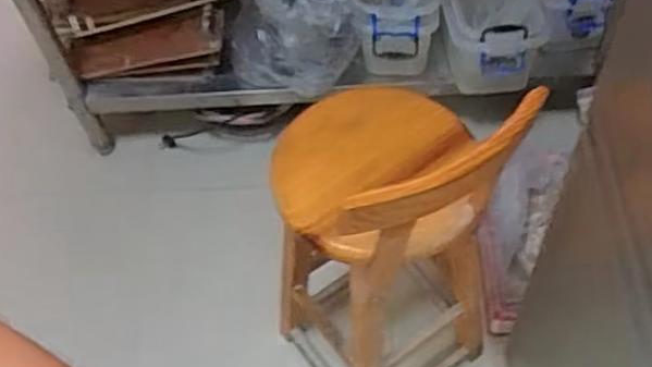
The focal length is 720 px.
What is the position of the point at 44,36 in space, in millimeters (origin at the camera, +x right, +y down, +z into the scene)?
(-583, -304, 1695)

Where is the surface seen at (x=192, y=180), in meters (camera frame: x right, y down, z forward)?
(-0.312, -0.003, 1.827)

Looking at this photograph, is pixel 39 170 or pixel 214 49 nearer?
pixel 214 49

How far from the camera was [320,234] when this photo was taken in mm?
977

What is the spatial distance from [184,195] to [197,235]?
104 millimetres

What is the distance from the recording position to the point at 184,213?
1.814m

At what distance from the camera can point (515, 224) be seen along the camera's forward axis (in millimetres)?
1551

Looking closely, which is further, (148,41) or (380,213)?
(148,41)

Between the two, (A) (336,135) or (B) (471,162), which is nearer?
(B) (471,162)

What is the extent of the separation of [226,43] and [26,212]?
68.3 centimetres

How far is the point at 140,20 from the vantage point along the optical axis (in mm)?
1750

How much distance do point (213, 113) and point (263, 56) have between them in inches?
7.99

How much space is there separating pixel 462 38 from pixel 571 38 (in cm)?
30.7

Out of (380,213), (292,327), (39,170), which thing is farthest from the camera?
(39,170)

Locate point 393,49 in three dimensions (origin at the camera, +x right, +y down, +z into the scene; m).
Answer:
(0.157, -0.297, 1.644)

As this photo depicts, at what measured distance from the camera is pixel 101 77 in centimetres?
175.1

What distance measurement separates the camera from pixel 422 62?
166.2cm

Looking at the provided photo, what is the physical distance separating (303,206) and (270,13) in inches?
27.45

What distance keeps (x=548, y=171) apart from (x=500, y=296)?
15.41 inches

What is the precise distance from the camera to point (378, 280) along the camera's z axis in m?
1.013

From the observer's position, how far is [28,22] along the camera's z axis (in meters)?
1.659

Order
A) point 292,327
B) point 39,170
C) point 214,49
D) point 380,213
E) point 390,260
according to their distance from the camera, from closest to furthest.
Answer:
point 380,213
point 390,260
point 292,327
point 214,49
point 39,170

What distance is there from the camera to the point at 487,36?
153.7 centimetres
